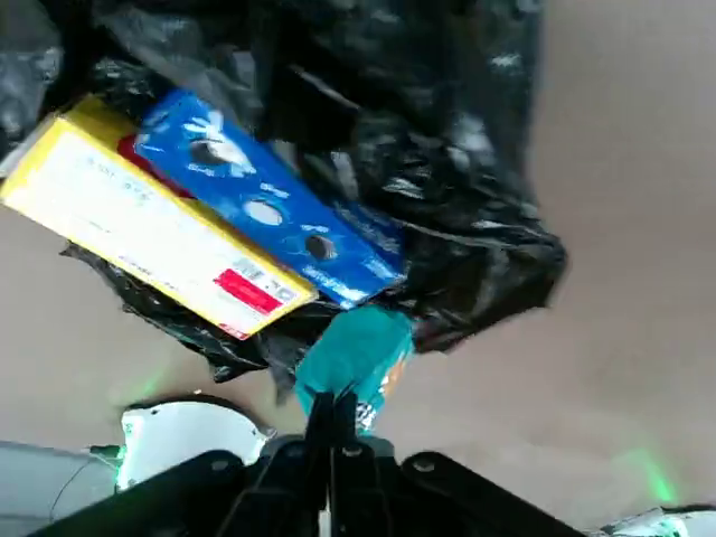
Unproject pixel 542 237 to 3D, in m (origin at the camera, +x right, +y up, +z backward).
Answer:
(0.097, 0.020, -0.230)

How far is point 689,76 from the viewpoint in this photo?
0.876 ft

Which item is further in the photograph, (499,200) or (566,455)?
(566,455)

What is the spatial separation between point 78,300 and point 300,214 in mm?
270

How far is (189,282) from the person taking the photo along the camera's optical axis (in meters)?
0.337

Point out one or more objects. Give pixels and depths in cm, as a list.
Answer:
- teal-green packet [349, 356]: 16.9 cm

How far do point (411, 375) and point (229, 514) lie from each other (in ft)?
1.430

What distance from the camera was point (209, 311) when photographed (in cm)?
36.0

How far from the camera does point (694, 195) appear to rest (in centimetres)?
33.1

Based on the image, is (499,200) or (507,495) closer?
(507,495)

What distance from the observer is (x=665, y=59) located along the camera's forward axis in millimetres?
259

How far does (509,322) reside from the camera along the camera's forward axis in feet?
1.433

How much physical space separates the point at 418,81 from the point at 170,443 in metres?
0.482

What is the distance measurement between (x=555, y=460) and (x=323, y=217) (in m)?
0.638

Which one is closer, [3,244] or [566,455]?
[3,244]

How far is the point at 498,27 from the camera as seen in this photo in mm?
203

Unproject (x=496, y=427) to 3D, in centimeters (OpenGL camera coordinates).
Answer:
(19.0, -21.4, -60.3)

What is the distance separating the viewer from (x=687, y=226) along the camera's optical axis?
0.353m
